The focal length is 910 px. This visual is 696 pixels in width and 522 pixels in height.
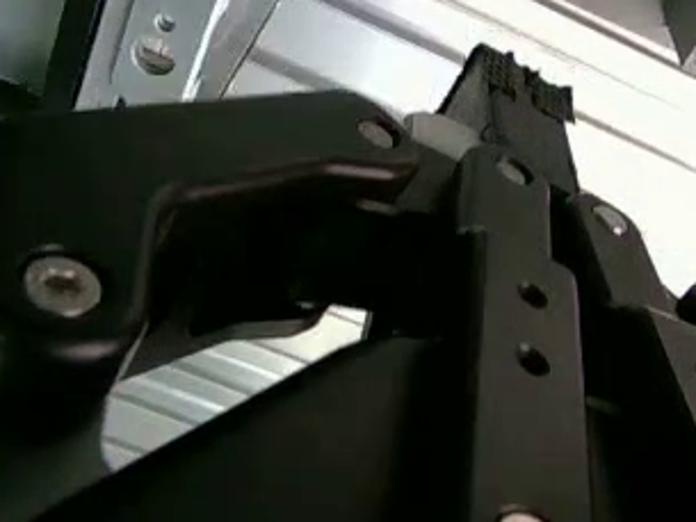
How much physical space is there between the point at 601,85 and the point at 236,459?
1.104 ft

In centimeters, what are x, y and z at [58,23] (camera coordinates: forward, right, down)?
(21.8, -6.8, -5.6)

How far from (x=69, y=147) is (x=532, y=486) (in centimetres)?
5.2

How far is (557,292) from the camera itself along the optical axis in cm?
9.5

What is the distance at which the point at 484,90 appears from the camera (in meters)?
0.148

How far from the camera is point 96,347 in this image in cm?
7.2

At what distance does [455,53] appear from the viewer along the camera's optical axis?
37.6cm

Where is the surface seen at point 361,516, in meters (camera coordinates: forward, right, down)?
(0.072, 0.001, 0.020)

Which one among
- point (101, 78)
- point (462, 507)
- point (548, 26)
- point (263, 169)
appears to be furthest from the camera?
point (548, 26)

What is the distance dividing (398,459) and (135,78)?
0.151m

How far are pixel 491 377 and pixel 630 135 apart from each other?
0.335 metres

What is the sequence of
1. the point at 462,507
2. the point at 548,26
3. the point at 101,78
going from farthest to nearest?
the point at 548,26, the point at 101,78, the point at 462,507

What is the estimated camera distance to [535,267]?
0.097m

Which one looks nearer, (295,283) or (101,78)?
(295,283)

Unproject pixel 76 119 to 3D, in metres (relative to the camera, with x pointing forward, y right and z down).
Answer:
(0.092, -0.026, -0.014)

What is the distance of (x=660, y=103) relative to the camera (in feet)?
1.232

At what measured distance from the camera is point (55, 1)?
215mm

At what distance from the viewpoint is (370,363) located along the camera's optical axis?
0.286 feet

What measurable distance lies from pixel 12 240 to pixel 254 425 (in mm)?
24

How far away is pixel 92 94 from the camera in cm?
21.5

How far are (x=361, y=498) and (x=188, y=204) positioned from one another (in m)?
0.034

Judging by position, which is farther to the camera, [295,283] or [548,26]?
[548,26]

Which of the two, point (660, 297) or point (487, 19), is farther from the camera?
point (487, 19)
